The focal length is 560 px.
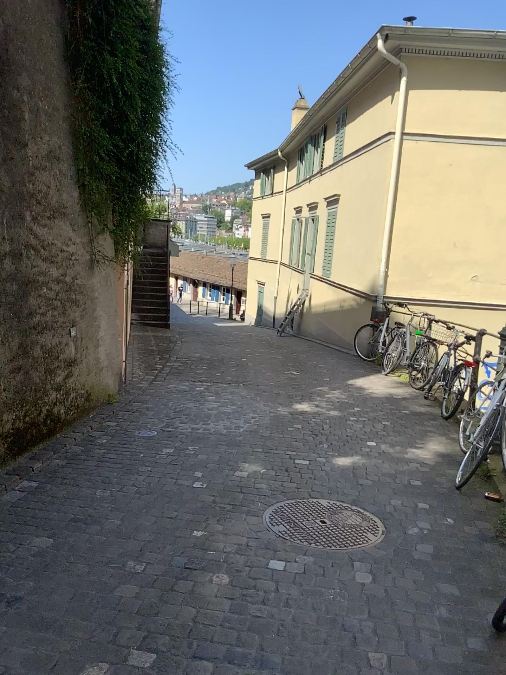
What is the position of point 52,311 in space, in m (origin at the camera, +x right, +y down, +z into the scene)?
(-1.68, -0.20, 4.68)

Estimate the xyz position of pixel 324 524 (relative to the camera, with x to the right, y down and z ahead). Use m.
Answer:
(0.41, 1.10, 3.27)

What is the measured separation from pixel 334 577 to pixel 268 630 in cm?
55

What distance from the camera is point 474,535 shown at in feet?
10.5

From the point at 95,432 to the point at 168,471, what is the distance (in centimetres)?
115

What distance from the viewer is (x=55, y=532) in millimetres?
2990

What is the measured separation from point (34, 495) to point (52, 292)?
1.85 meters

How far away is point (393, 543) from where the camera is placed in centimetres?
308

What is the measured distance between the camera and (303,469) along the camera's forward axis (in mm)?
4227

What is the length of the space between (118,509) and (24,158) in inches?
103

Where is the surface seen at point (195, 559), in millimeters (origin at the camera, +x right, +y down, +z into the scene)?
(-293, 1106, 2775)

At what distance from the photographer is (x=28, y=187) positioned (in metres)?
4.25

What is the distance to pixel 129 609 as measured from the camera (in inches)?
91.8

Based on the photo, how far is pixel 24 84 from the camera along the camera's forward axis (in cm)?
422

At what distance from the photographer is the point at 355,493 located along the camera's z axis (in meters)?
3.79

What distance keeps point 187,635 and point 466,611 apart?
3.99 feet

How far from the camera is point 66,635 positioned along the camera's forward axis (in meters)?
2.16

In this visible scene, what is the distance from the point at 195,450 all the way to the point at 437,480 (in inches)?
73.4
